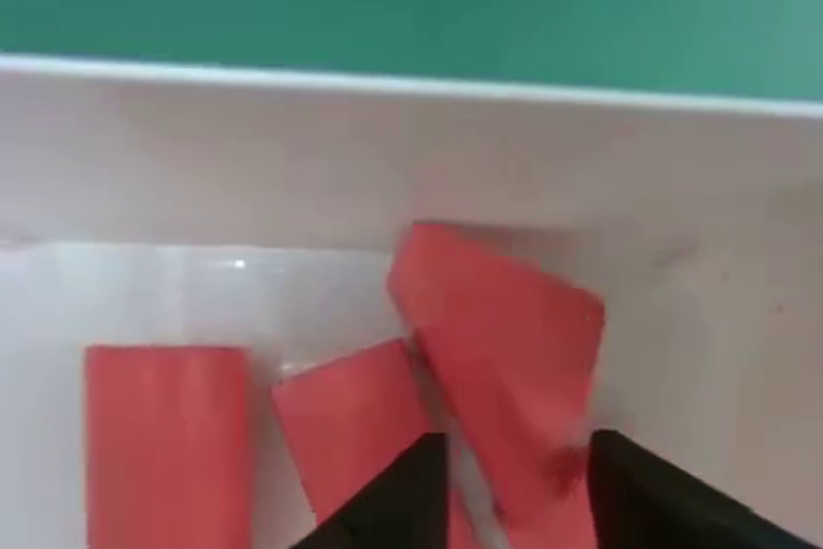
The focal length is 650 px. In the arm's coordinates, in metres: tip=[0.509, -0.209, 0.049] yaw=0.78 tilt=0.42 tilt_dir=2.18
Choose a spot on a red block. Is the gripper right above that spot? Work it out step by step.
Red block: pixel (507, 391)
Spot straight below the gripper: (518, 456)
Gap right in the picture ≈ -0.001 m
Gap up in the picture ≈ 0.013 m
Picture right, in the arm's axes = (cos(yaw), sin(yaw)) = (cos(0.78), sin(0.78)) = (0.711, 0.703)
Picture up, in the arm's axes = (-sin(yaw), cos(yaw)) = (-0.703, 0.711)
Move = gap right × picture right + gap up × picture up = -0.001 × (0.711, 0.703) + 0.013 × (-0.703, 0.711) = (-0.010, 0.009) m
New position = tip + move = (0.509, -0.209) + (-0.010, 0.009) = (0.499, -0.200) m
Distance to move = √((-0.010)² + 0.009²) = 0.013 m
Lined up (within 0.02 m)? 0.013 < 0.02, so yes
